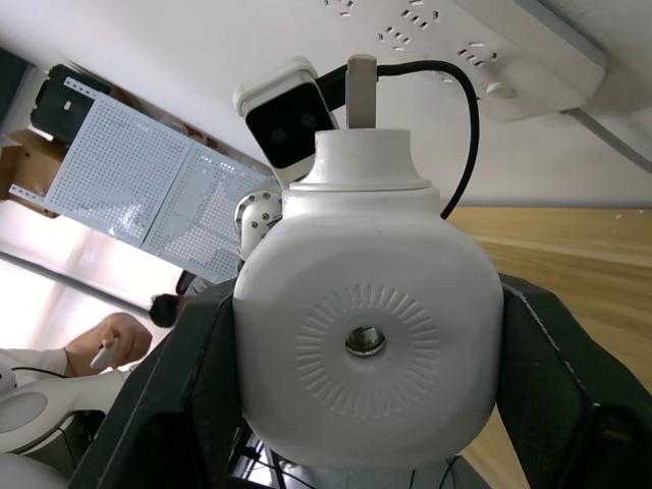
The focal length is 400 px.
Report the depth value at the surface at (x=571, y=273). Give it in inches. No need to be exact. 16 in.
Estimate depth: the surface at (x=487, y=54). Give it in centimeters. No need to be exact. 22 cm.
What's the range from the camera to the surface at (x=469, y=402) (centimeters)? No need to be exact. 8 cm.
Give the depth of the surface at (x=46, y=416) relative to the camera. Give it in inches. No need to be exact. 12 in.
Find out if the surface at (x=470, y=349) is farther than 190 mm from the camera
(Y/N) N.
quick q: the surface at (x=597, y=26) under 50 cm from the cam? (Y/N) Y.
